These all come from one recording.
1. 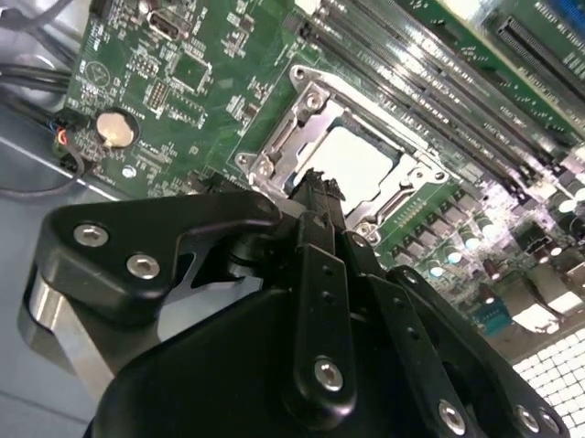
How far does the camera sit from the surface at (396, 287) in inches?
Roughly 3.9 in.

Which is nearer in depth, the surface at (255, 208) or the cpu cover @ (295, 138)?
The surface at (255, 208).

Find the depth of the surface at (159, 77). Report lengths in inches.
Roughly 7.1 in.

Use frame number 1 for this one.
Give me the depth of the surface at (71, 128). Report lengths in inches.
Roughly 7.3 in.

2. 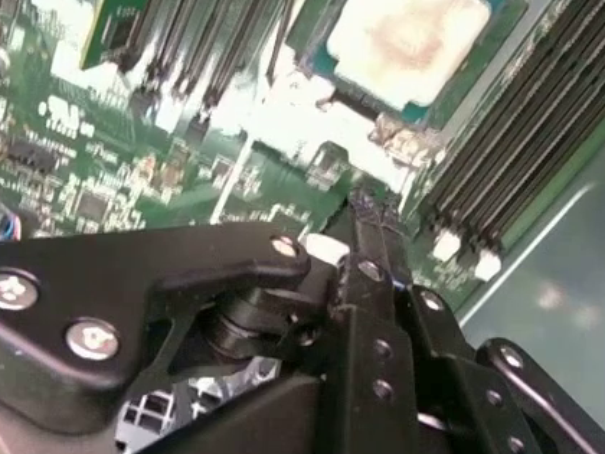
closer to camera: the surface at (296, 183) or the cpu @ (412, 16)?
The cpu @ (412, 16).

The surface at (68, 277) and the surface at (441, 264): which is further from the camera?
The surface at (441, 264).

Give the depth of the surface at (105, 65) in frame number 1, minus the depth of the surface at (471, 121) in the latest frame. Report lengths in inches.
-1.3 in.

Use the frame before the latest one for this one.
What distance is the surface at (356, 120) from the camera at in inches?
Roughly 7.1 in.

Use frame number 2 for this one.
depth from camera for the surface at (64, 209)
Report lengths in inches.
Roughly 9.4 in.

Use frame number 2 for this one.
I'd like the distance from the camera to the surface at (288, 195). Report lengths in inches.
Roughly 9.1 in.

